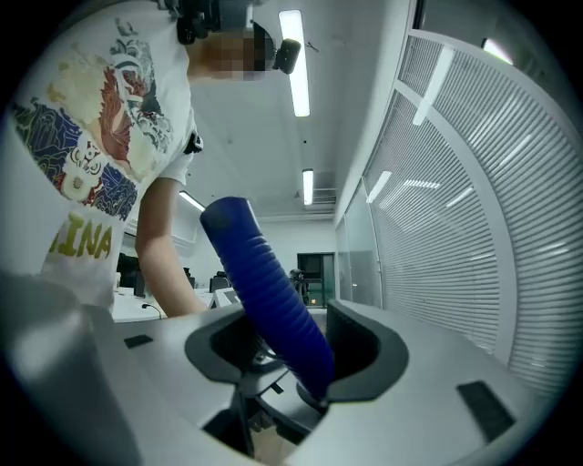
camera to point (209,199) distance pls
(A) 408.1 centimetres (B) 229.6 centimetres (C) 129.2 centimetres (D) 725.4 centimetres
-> A
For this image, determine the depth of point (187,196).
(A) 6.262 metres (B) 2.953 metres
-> B
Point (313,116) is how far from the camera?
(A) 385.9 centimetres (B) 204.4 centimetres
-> B
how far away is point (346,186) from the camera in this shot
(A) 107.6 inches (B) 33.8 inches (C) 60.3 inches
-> A
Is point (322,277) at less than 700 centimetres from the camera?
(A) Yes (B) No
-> A
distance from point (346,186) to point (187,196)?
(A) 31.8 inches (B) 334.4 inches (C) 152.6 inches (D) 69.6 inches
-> C
